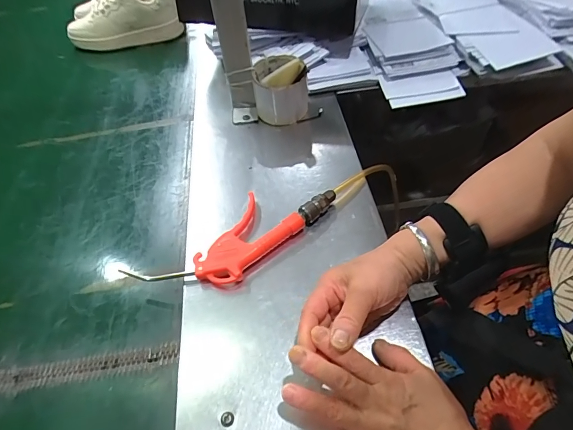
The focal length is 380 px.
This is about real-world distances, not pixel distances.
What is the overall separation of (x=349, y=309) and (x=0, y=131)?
26.33 inches

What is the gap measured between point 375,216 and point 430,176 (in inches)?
18.86

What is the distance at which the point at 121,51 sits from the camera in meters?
0.843

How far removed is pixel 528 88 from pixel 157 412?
93.8cm

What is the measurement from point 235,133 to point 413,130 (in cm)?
49.5

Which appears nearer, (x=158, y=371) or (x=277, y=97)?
(x=158, y=371)

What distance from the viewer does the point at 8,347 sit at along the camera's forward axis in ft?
1.367

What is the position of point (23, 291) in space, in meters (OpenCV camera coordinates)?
(-0.319, 0.093, 0.456)

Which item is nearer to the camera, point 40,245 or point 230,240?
point 230,240

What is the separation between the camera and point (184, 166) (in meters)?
0.571

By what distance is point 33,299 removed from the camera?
0.449m

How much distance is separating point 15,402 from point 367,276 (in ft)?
1.214

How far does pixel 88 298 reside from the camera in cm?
43.9

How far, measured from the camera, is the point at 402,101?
1.973 ft

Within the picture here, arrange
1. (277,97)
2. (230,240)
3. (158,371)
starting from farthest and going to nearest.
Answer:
(277,97)
(230,240)
(158,371)

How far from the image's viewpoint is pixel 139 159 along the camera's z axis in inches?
23.15

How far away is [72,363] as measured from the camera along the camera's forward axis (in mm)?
395

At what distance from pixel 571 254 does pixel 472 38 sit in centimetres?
52.6

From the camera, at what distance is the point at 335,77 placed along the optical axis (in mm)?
626

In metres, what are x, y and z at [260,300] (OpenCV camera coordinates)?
(-0.027, 0.091, 0.401)

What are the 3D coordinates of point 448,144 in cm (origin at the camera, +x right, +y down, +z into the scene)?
(37.4, -16.2, 86.8)

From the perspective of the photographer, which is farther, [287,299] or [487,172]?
[287,299]

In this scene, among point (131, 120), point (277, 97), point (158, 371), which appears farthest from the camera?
point (131, 120)
